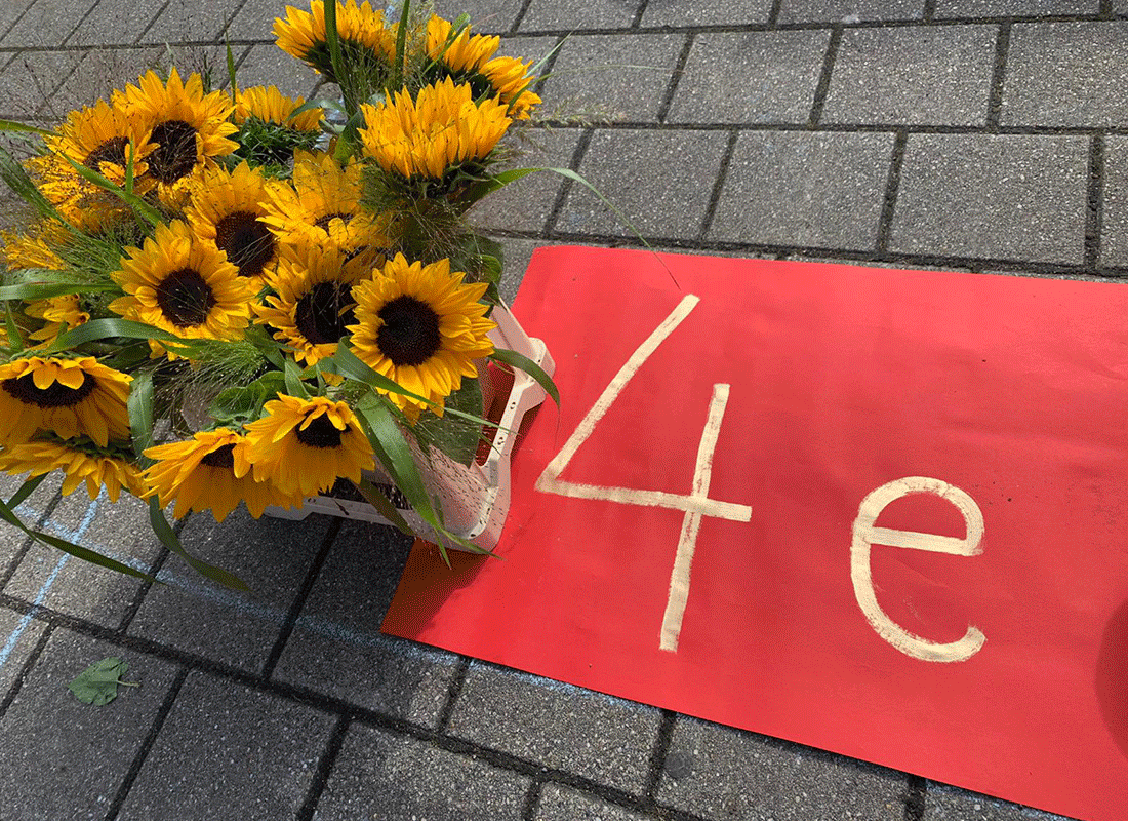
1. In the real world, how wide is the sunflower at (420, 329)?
~0.123 meters.
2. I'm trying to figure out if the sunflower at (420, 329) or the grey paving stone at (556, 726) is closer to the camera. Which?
The sunflower.
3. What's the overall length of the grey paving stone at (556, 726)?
~0.190 meters.
